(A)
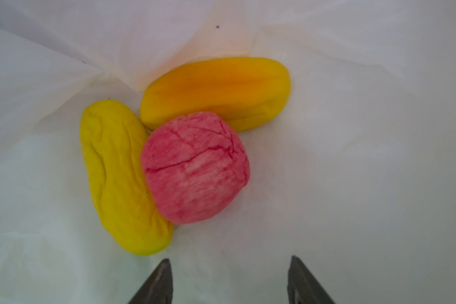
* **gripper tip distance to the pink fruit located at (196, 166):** 56 mm.
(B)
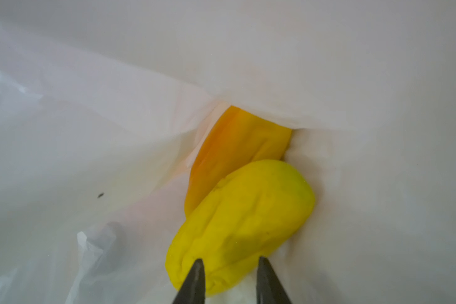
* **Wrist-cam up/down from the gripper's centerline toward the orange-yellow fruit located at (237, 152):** Up.
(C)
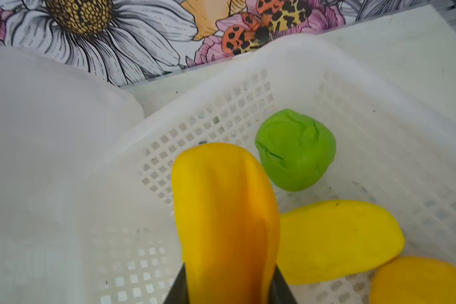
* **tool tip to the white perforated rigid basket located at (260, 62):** 165 mm.
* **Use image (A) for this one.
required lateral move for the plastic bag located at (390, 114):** Right.
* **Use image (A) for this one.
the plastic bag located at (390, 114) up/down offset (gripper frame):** Up by 34 mm.
